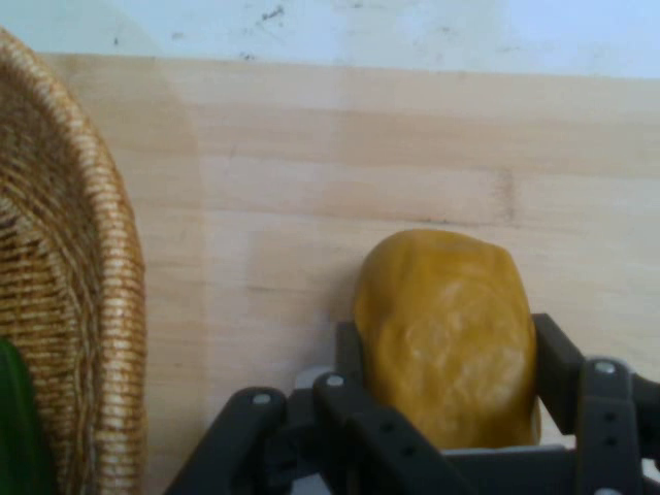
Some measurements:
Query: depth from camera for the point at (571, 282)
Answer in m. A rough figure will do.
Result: 0.24 m.
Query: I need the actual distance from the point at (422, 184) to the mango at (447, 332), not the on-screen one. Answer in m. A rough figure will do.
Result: 0.10 m.
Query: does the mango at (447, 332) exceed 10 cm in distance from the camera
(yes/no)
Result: Yes.
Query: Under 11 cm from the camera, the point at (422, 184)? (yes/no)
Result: No.
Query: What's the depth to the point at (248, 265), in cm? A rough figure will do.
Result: 25 cm.
